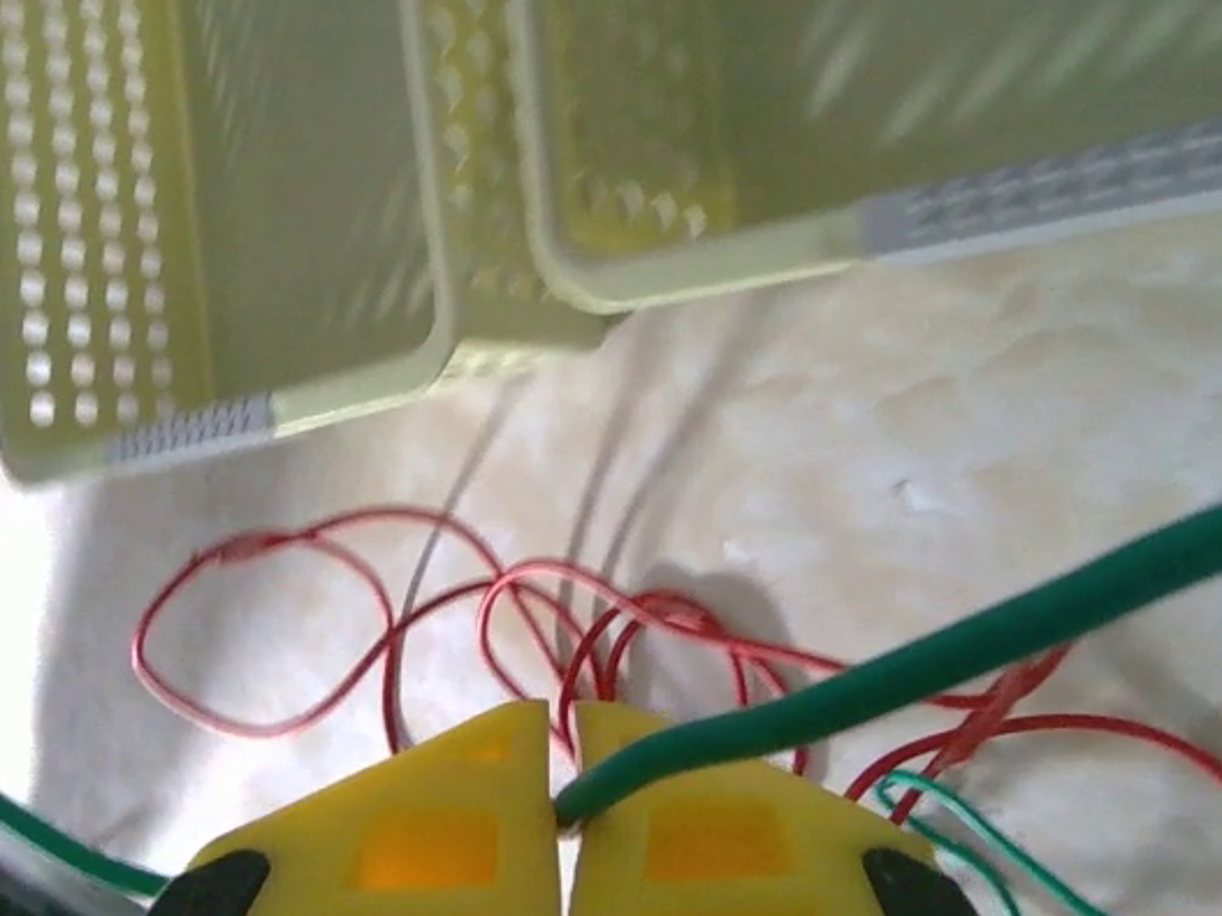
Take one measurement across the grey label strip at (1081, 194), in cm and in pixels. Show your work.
True span ≈ 1.1 cm
Endpoints: (1072, 155), (1089, 228)
Span in pixels = √((1089 - 1072)² + (228 - 155)²) = 75 px
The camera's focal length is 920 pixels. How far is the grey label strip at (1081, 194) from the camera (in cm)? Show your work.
Depth = focal length · true span / span in pixels = 920 · 1.1 / 75 = 13.5 cm
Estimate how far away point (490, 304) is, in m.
0.218
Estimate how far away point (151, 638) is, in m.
0.402
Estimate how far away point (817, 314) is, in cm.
24.1
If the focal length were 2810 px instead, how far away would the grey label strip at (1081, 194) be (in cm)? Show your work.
Depth = focal length · true span / span in pixels = 2810 · 1.1 / 75 = 41.2 cm
